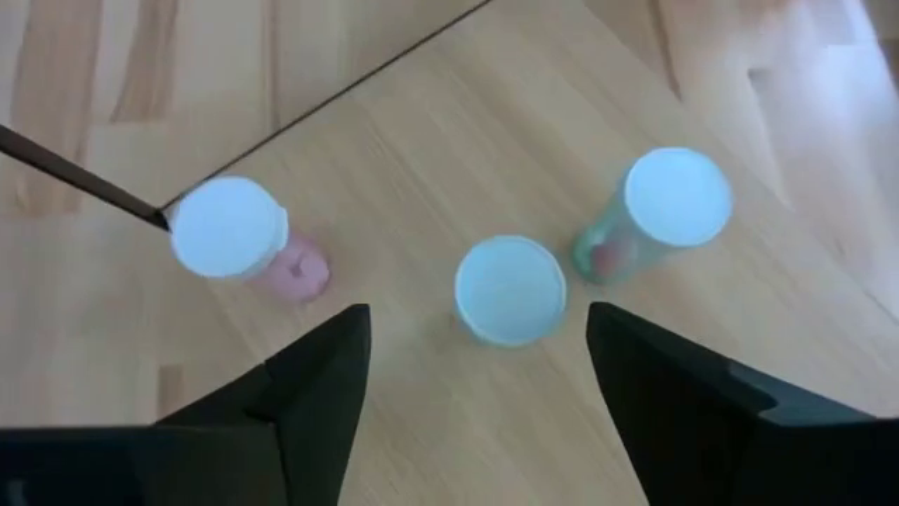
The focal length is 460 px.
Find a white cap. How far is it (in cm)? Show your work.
Position in the image: (229, 224)
Edge pixels: (172, 227), (288, 227)
Apparent span = 288 - 172 = 116 px
Actual span ≈ 2.8 cm
Depth = focal length × actual span / apparent span = 460 × 2.8 / 116 = 11.1 cm
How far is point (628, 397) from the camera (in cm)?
9.0
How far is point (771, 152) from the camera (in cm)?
22.6
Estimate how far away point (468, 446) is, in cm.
15.3
